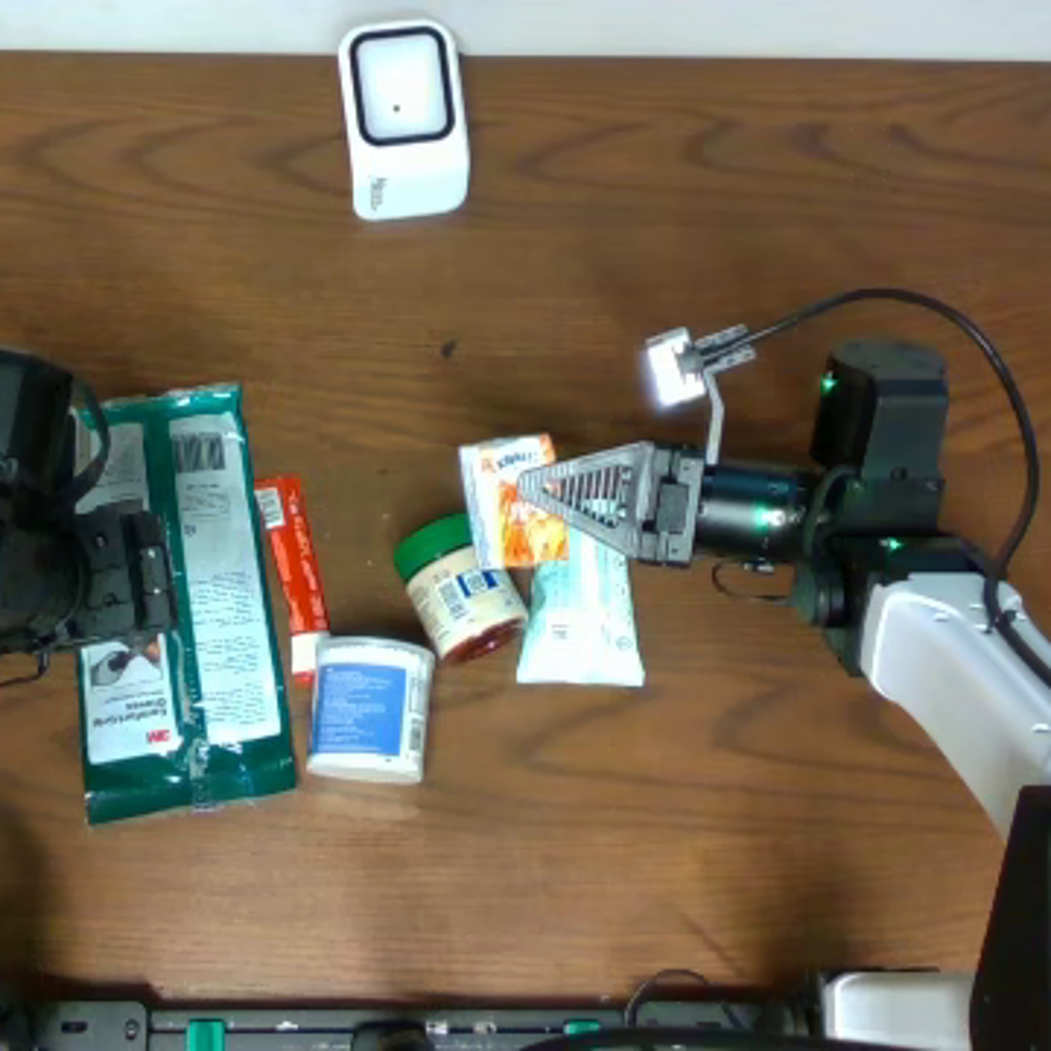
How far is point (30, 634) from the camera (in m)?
0.657
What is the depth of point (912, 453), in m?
0.665
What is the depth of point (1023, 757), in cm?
49.9
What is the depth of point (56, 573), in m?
0.639
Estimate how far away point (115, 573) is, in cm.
68.4
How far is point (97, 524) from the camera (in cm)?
69.0
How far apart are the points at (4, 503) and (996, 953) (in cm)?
40.9
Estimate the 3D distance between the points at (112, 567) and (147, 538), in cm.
3.4
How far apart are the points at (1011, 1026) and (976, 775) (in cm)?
10.7
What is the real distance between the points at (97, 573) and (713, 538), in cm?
33.4
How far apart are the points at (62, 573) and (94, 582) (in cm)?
4.1
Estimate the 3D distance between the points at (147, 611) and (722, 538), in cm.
31.4
